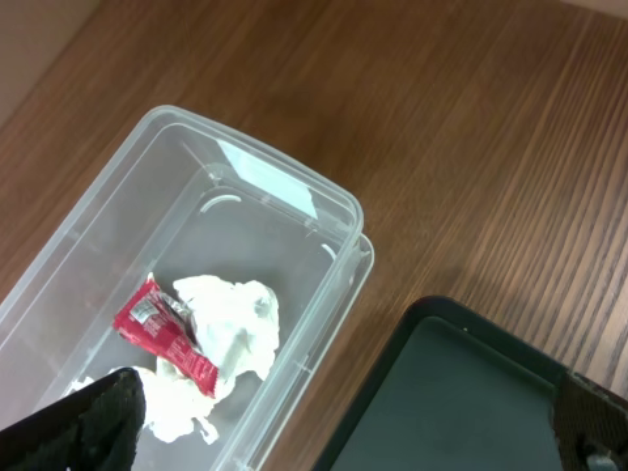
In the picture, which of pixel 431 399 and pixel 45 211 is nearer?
pixel 431 399

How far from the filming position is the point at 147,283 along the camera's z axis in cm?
37.7

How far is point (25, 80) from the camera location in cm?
49.0

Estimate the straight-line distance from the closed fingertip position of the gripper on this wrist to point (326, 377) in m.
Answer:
0.250

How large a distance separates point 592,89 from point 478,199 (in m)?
0.146

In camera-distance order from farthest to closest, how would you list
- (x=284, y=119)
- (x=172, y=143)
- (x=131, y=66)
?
1. (x=131, y=66)
2. (x=284, y=119)
3. (x=172, y=143)

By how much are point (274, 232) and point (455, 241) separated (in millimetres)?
156

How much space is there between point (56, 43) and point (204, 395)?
0.440 m

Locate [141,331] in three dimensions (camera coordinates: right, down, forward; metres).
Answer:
(-0.135, 0.076, 0.345)

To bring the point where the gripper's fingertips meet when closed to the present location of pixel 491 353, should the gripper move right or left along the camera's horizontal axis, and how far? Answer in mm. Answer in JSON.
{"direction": "right", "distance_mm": 127}

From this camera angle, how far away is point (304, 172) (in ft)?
0.929

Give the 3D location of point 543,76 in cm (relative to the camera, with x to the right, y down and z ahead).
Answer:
(20.9, -14.4, 36.8)

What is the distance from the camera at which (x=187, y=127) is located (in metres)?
0.324

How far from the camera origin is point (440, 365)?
316mm

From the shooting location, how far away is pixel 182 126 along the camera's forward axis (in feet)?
1.064

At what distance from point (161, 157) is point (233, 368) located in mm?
174

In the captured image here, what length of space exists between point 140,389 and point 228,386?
234 millimetres

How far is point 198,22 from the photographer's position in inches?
18.64

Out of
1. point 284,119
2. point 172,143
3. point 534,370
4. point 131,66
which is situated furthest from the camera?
point 131,66

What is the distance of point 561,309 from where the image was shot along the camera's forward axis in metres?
0.308

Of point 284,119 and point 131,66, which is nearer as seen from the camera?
point 284,119

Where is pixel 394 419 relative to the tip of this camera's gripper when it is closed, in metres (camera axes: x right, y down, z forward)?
(0.053, 0.103, 0.217)

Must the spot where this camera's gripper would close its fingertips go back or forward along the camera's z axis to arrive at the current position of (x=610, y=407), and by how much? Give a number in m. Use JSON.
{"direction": "back", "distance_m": 0.024}

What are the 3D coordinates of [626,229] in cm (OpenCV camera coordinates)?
(24.6, -0.5, 31.4)

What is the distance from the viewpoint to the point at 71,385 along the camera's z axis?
14.86 inches

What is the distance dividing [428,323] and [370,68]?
24.8cm

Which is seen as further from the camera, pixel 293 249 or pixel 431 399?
pixel 293 249
